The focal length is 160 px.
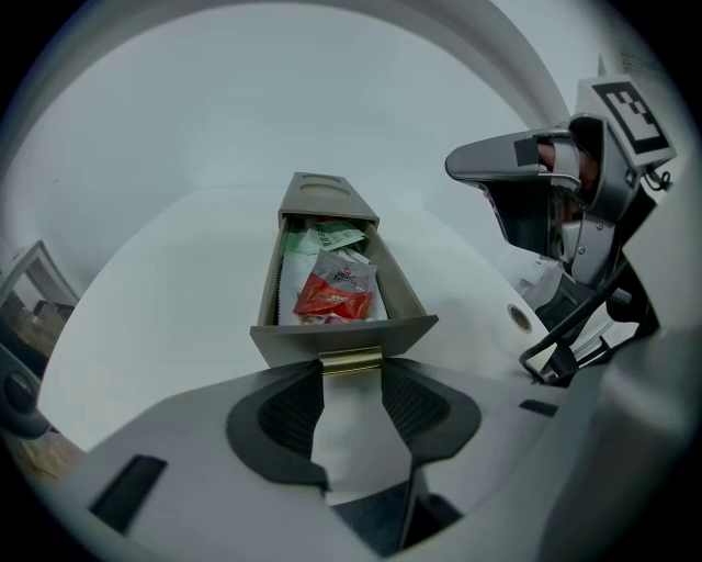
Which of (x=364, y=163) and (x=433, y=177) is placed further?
(x=433, y=177)

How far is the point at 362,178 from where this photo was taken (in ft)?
1.58

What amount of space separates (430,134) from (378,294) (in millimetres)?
596

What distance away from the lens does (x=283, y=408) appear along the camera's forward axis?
0.06 m

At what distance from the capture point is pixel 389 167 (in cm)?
47.1

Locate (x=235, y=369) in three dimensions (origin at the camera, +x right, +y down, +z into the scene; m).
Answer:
(-0.094, 0.071, 0.108)

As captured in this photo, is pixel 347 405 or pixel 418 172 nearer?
pixel 347 405

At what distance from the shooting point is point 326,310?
5.26 inches

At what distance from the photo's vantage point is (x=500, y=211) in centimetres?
11.5

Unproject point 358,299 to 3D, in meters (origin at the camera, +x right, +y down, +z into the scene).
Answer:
(0.005, 0.016, 0.142)

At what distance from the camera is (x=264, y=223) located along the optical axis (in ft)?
0.89

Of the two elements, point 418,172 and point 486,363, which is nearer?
point 486,363

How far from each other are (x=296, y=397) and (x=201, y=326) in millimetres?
125

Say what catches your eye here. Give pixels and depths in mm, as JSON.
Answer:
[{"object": "brass drawer handle", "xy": [352, 359], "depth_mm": 107}]

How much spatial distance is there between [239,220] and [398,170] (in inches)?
19.48

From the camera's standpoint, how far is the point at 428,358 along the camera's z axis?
151mm

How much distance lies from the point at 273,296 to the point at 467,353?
0.21 m

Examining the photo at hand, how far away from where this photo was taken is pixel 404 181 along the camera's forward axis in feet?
1.69
